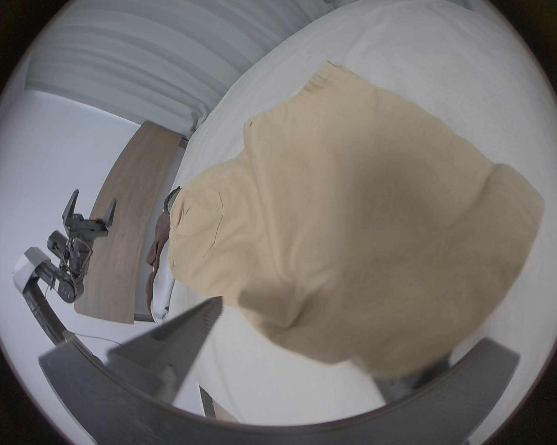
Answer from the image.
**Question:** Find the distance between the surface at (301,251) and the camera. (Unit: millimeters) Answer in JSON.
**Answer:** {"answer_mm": 116}

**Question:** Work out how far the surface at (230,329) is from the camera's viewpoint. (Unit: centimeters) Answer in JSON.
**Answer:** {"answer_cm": 15.8}

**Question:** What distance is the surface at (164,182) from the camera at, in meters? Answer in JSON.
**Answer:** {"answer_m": 0.943}

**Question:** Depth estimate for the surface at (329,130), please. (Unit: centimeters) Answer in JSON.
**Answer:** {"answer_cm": 13.1}

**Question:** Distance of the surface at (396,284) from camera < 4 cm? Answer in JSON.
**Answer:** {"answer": false}

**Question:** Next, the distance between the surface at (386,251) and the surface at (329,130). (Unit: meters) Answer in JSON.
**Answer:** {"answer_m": 0.122}

